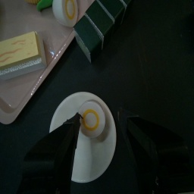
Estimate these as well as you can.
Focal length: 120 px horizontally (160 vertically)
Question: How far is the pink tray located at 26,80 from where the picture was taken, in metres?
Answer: 0.172

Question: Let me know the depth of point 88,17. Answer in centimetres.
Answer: 14.7

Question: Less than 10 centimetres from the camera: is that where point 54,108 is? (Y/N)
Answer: N.

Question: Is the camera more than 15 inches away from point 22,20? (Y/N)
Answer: N.

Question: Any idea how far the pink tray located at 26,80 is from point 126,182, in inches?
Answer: 7.1

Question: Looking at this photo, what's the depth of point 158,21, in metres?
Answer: 0.177

